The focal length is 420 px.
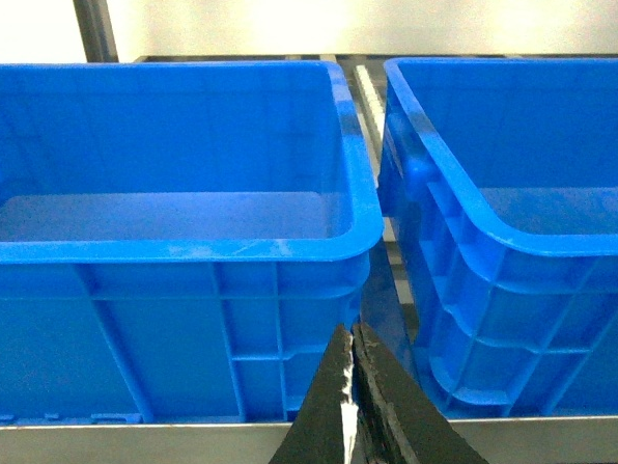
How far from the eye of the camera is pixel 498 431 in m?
0.27

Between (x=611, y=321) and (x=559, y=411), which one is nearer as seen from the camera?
(x=611, y=321)

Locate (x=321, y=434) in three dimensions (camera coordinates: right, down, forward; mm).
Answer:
(2, 32, 65)

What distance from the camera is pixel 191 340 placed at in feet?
0.73

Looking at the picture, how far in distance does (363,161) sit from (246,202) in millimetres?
266

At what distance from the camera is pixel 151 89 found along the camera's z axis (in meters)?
0.45

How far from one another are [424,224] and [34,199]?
0.46 m

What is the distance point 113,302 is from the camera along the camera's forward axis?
203mm

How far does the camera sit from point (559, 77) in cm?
44.7

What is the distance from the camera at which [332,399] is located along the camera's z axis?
0.237ft

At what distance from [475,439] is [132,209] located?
16.59 inches

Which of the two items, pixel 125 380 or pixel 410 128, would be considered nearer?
pixel 125 380

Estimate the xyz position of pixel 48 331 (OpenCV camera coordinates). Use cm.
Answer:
(-13.4, 5.2, 21.5)

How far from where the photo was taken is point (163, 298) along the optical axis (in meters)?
0.20

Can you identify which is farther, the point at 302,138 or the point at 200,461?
the point at 302,138

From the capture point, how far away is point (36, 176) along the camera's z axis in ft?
1.65

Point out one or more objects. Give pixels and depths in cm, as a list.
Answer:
- crates (157, 251): 18.4 cm

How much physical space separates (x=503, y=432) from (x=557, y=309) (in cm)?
11.0
